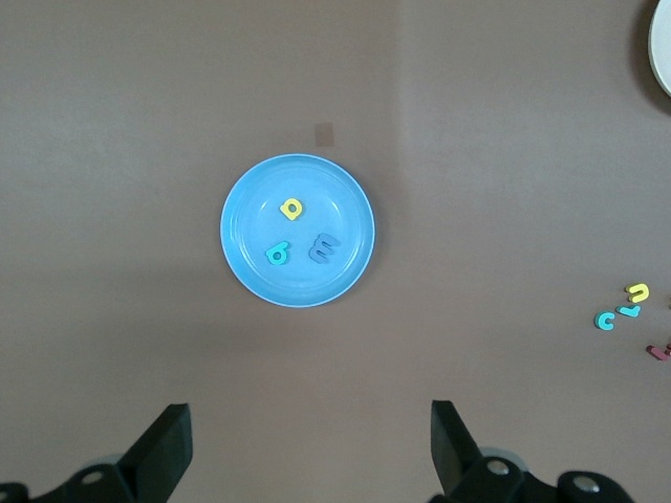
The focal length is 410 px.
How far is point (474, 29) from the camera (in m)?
0.51
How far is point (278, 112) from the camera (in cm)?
52.5
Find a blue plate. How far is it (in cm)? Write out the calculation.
Location: (297, 217)
Edges: (220, 230), (373, 230)
Size in the image = 373 - 220 = 153 px
Physical size ~ 19.7 cm
Distance = focal length * physical size / size in the image = 410 * 19.7 / 153 = 52.8 cm
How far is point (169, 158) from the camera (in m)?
0.53
